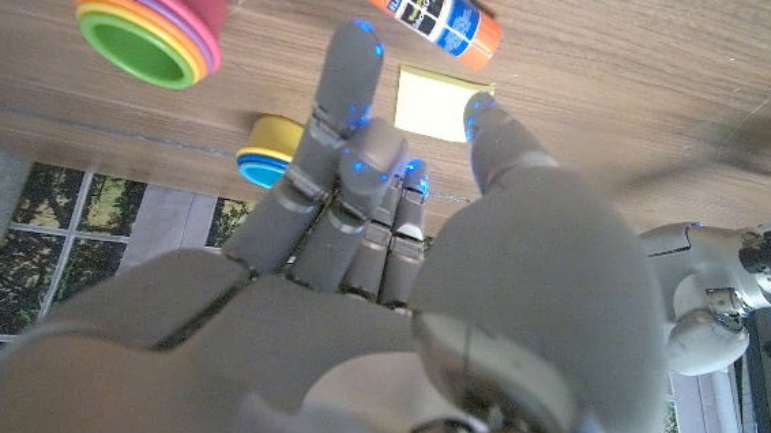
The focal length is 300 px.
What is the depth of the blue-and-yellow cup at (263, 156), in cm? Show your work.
Physical size ≈ 8.2 cm
Opposite edges: (249, 180), (287, 118)
Size in the image = √((287 - 249)² + (180 - 118)²) = 73 px
Depth = focal length × physical size / size in the image = 300 × 8.2 / 73 = 33.7 cm
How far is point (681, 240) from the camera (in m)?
0.294
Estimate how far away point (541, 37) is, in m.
0.195
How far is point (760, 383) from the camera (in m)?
1.518
